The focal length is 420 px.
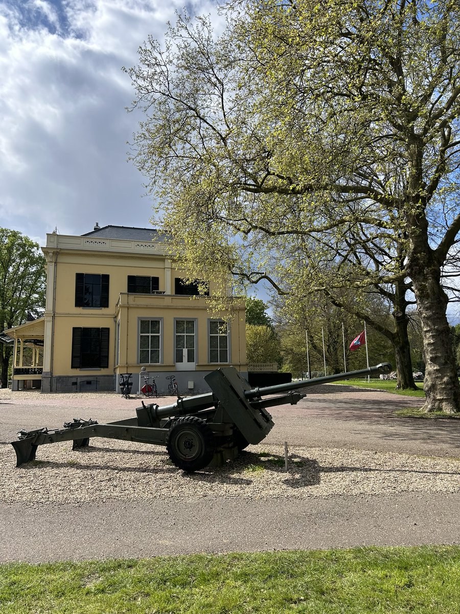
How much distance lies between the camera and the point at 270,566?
10.2 feet

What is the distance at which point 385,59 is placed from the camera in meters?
10.3

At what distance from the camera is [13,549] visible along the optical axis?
3.59 metres

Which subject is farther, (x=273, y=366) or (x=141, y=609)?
(x=273, y=366)

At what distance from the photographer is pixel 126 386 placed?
19.5 meters

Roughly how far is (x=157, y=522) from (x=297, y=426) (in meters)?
6.56

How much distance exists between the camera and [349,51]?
8930mm

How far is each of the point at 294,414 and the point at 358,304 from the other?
782 centimetres

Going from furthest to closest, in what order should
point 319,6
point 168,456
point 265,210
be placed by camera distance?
point 265,210 > point 319,6 > point 168,456

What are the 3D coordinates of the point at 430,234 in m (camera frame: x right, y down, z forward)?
(7.39, -2.67, 15.69)

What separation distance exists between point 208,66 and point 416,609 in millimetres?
13978

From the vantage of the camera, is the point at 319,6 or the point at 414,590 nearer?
the point at 414,590

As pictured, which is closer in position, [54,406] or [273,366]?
[54,406]

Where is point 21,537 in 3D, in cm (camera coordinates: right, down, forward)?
(-189, 209, 386)

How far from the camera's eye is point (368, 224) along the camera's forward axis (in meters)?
14.5

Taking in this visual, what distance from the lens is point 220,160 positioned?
11.7 meters

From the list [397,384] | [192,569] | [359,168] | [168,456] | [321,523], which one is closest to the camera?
[192,569]

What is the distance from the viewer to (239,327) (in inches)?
968

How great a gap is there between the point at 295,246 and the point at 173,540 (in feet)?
40.1

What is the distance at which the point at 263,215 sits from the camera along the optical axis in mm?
13312

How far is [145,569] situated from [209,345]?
20.9 metres

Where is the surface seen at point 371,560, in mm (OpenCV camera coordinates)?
(1066, 1911, 3203)

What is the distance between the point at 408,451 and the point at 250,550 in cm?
472
